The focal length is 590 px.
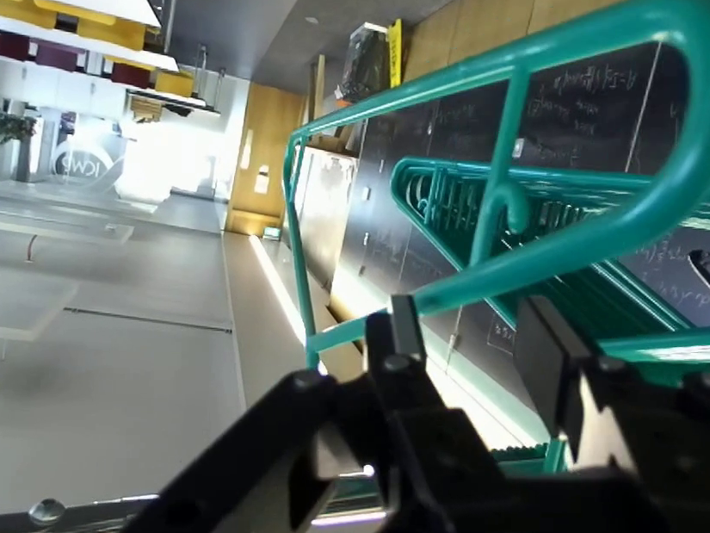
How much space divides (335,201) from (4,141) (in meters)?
4.198

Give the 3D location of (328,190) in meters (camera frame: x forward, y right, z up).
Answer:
(6.735, -0.304, 0.869)

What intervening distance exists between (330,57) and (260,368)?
3980 millimetres

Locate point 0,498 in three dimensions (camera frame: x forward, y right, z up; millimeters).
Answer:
(2280, -1371, -896)

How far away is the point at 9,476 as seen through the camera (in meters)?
2.419

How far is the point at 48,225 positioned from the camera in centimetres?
652.5

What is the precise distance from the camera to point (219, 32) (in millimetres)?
6473

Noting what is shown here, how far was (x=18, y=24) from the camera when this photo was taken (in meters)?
4.146

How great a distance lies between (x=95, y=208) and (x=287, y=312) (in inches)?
131.61

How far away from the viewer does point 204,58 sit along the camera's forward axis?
7.357m

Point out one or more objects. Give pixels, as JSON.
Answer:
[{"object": "single green hanger", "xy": [541, 268]}]

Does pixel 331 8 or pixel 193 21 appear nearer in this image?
pixel 331 8

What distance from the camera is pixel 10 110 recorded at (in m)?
7.131

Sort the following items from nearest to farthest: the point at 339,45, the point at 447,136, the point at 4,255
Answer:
the point at 447,136 → the point at 4,255 → the point at 339,45

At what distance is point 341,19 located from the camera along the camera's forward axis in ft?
16.818

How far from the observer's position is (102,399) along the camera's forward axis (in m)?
3.223

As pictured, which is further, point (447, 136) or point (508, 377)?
point (447, 136)

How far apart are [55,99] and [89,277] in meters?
2.942
